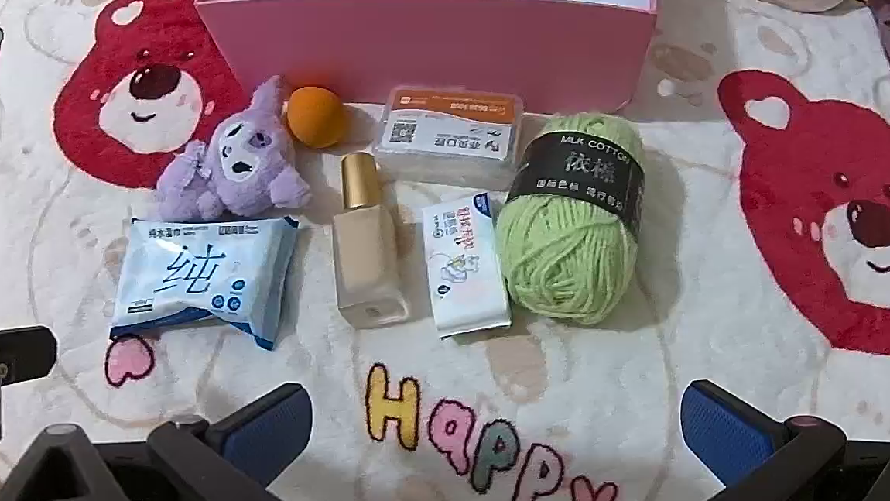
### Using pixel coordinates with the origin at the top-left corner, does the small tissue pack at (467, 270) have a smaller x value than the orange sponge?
no

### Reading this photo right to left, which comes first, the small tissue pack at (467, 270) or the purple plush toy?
the small tissue pack

